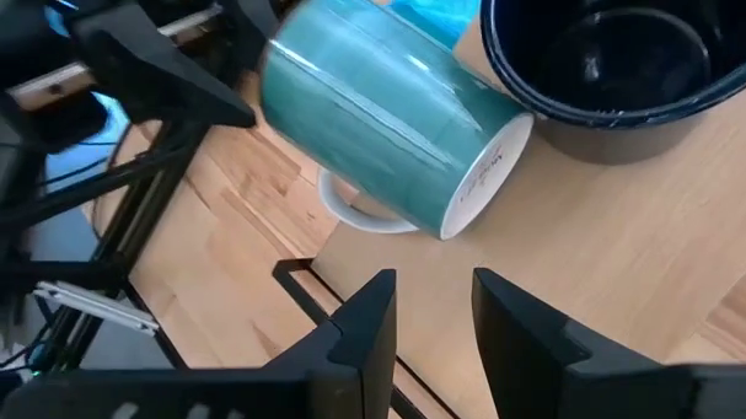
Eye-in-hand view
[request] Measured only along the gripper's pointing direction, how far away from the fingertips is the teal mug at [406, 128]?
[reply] About 0.071 metres
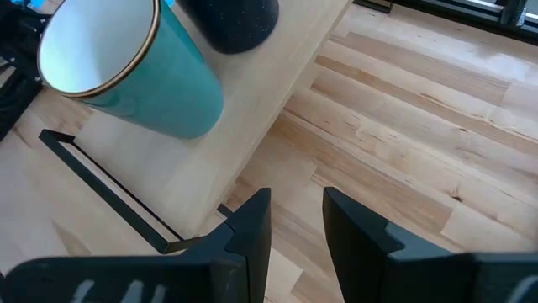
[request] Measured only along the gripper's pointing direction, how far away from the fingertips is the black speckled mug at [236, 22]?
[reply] About 0.171 metres
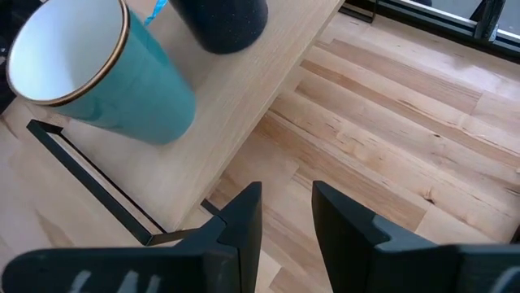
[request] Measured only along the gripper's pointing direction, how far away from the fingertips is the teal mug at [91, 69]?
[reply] About 0.073 metres
